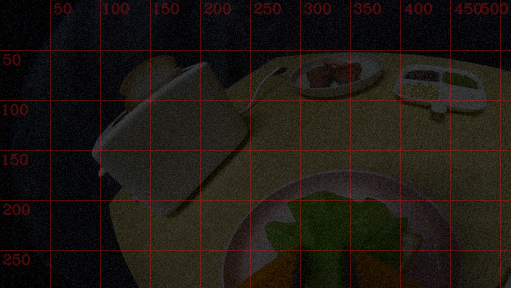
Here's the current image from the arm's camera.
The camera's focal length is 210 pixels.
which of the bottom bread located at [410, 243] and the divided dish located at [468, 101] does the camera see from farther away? the divided dish
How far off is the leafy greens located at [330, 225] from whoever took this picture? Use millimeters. 137 mm
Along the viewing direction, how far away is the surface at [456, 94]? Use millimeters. 206 mm
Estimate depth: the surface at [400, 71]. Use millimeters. 345 mm
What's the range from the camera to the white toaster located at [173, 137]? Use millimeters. 275 mm
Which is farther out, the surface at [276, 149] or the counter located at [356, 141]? the surface at [276, 149]
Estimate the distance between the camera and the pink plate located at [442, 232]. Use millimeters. 99 mm
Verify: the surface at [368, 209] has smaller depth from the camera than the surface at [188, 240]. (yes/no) yes
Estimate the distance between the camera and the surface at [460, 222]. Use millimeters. 111 mm
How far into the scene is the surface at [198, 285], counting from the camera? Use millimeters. 195 mm
